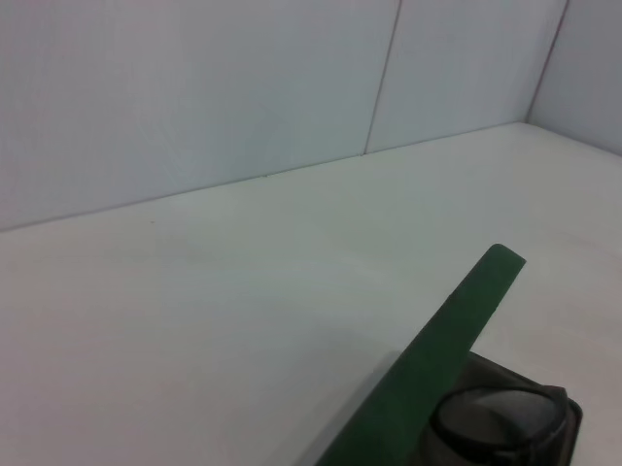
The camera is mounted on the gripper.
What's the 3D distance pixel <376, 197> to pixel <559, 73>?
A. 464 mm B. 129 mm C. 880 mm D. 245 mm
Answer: A.
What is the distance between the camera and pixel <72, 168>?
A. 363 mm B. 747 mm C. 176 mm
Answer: A.
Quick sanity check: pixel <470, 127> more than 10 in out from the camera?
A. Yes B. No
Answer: A.
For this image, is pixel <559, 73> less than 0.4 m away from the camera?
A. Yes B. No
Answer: B.
